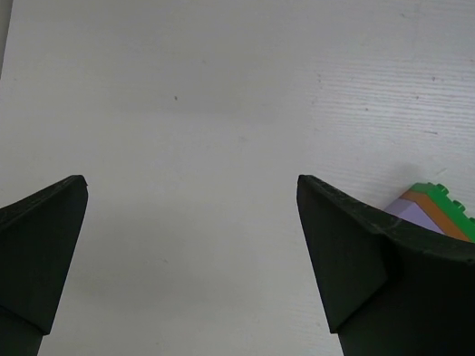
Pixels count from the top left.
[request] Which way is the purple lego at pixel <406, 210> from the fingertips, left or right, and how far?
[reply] right: 15.4 centimetres
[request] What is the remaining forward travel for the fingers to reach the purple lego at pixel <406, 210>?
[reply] approximately 4.1 centimetres
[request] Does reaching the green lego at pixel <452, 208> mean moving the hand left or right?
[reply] right
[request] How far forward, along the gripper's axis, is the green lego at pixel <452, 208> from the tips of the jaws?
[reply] approximately 3.9 centimetres
